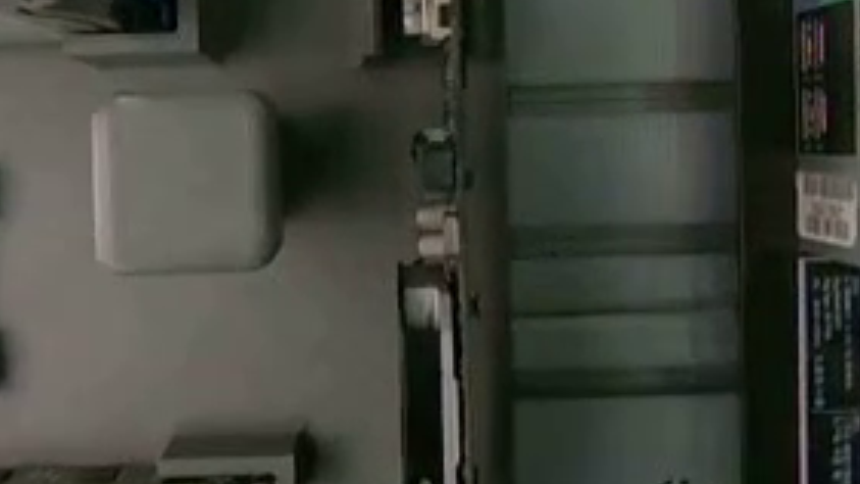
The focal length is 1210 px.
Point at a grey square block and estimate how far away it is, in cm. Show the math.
Pixel: (182, 163)
Edge pixels: (92, 187), (276, 180)
Size in pixels = sqrt((276 - 92)**2 + (187 - 180)**2) = 184 px
Actual size ~ 2.9 cm
Distance from the camera = focal length * actual size / size in pixels = 1210 * 2.9 / 184 = 19.1 cm
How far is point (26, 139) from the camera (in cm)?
32.8
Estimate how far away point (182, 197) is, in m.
0.189
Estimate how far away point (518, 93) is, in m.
0.335
